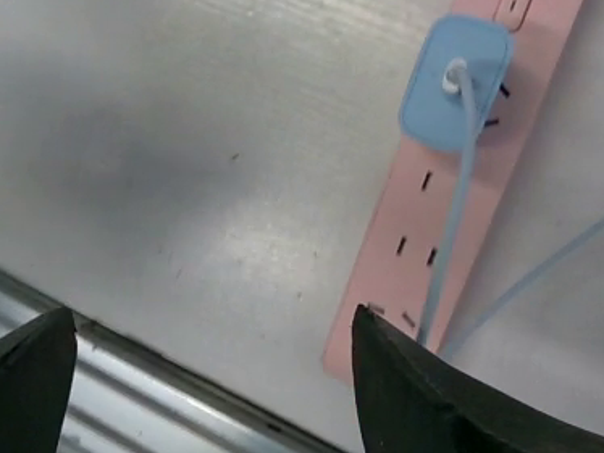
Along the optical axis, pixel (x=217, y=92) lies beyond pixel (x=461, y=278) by 1.8 inches.
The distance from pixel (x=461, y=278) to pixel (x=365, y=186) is 2.4 inches.
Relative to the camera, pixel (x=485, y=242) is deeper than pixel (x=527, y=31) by 1.5 inches.
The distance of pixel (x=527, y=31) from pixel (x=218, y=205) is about 6.1 inches.
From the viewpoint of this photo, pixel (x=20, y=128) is 13.3 inches away.
